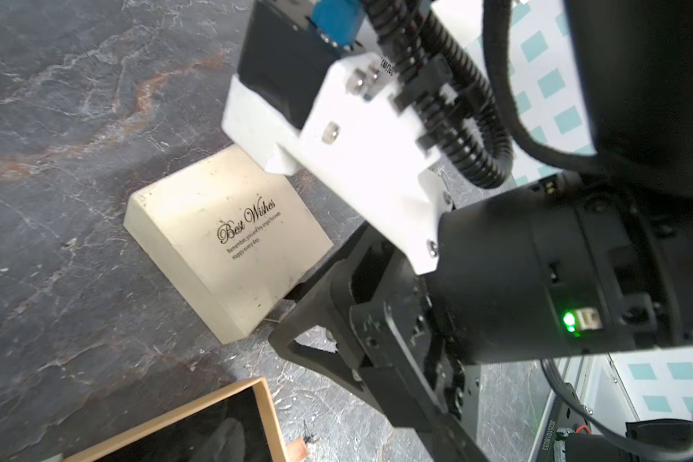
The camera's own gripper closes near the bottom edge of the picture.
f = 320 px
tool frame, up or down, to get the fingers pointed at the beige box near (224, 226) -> up
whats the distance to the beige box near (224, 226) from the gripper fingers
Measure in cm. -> 10.8
